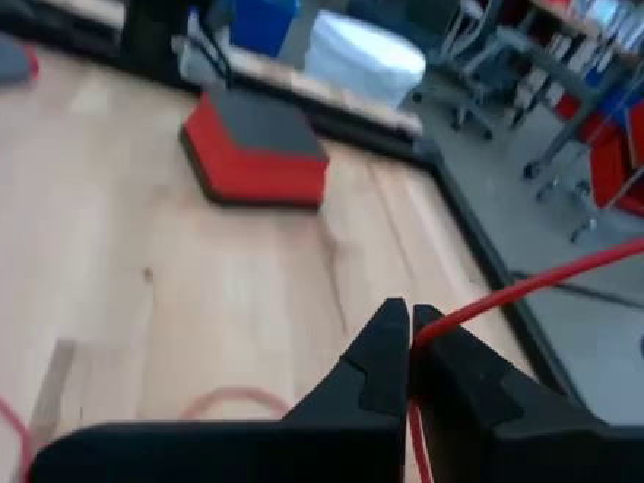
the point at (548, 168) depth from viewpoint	322.2 centimeters.
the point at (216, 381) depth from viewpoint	27.9 centimeters.
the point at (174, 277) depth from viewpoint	32.4 centimeters.
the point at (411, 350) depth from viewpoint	8.3 centimeters.
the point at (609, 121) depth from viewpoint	279.2 centimeters.
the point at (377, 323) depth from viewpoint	9.1 centimeters.
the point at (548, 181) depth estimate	305.2 centimeters.
